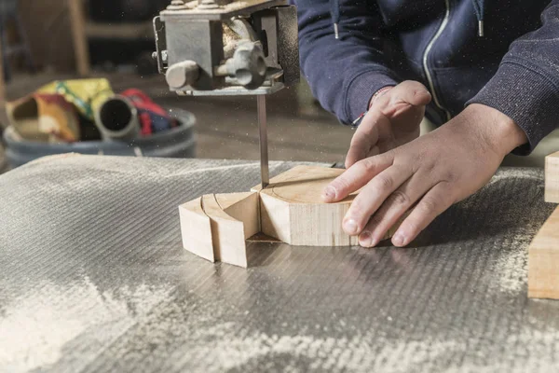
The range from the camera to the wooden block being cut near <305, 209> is 39.3 inches.
